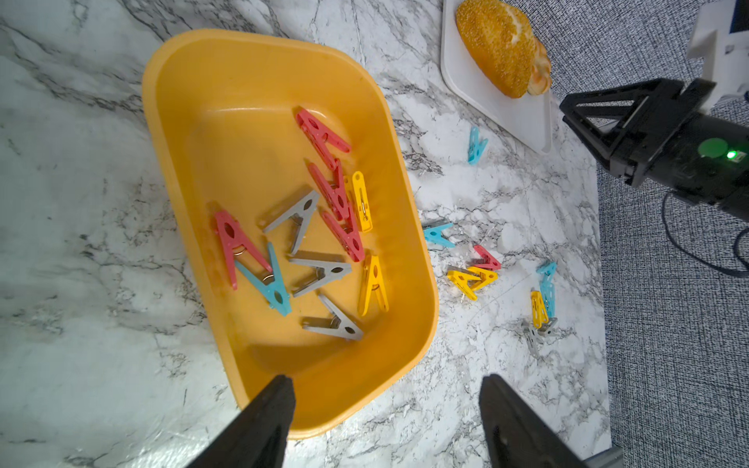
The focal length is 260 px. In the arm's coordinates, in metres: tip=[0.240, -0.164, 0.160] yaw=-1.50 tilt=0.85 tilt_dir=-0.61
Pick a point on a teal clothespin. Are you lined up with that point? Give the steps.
Teal clothespin: pixel (274, 293)
Where the gripper would land if lowered straight down: (277, 328)
Error right in the image ≈ -0.006 m
Error up in the image ≈ 0.027 m
Image right, in the arm's axes = (cos(yaw), sin(yaw)) = (cos(-1.50), sin(-1.50)) = (0.071, -0.997)
Image up, in the arm's axes = (-sin(yaw), cos(yaw)) = (0.997, 0.071)
Move = error right × image right + error up × image up = -0.006 × (0.071, -0.997) + 0.027 × (0.997, 0.071) = (0.026, 0.008) m
Goal = tip + move = (0.240, -0.164) + (0.026, 0.008) = (0.266, -0.156) m
Length of the move = √(0.026² + 0.008²) = 0.027 m
Lined up (within 0.02 m)? 0.027 ≥ 0.02, so no
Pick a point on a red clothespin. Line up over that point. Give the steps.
Red clothespin: pixel (232, 236)
Where the gripper would land if lowered straight down: (277, 328)
Error right in the image ≈ -0.038 m
Error up in the image ≈ 0.067 m
Image right, in the arm's axes = (cos(yaw), sin(yaw)) = (cos(-1.50), sin(-1.50)) = (0.071, -0.997)
Image up, in the arm's axes = (-sin(yaw), cos(yaw)) = (0.997, 0.071)
Move = error right × image right + error up × image up = -0.038 × (0.071, -0.997) + 0.067 × (0.997, 0.071) = (0.064, 0.043) m
Goal = tip + move = (0.240, -0.164) + (0.064, 0.043) = (0.304, -0.121) m
Length of the move = √(0.064² + 0.043²) = 0.077 m
Lined up to begin with (within 0.02 m)? 0.077 ≥ 0.02, so no
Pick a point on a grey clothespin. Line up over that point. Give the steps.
Grey clothespin: pixel (300, 211)
Where the gripper would land if lowered straight down: (277, 328)
Error right in the image ≈ 0.010 m
Error up in the image ≈ 0.090 m
Image right, in the arm's axes = (cos(yaw), sin(yaw)) = (cos(-1.50), sin(-1.50)) = (0.071, -0.997)
Image up, in the arm's axes = (-sin(yaw), cos(yaw)) = (0.997, 0.071)
Move = error right × image right + error up × image up = 0.010 × (0.071, -0.997) + 0.090 × (0.997, 0.071) = (0.090, -0.004) m
Goal = tip + move = (0.240, -0.164) + (0.090, -0.004) = (0.330, -0.168) m
Length of the move = √(0.090² + (-0.004)²) = 0.090 m
Lined up to begin with (within 0.02 m)? 0.090 ≥ 0.02, so no
